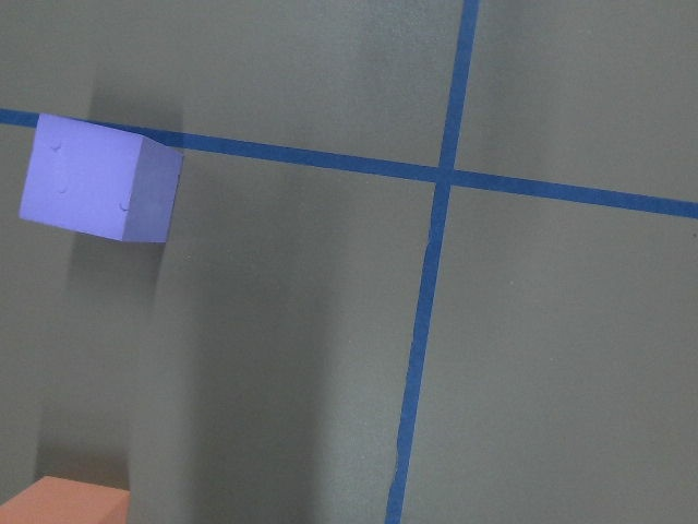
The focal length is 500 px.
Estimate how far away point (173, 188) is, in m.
0.33
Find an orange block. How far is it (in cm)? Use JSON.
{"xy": [55, 501], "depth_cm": 31.6}
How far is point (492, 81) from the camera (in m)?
0.33
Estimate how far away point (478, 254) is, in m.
0.33
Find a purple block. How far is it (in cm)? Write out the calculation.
Position in the image: (100, 180)
Opposite edges: (90, 233), (113, 129)
Size in pixels = sqrt((113 - 90)^2 + (233 - 129)^2) = 107 px
Real size ≈ 5.9 cm
Depth = focal length * real size / size in pixels = 500 * 5.9 / 107 = 27.6 cm
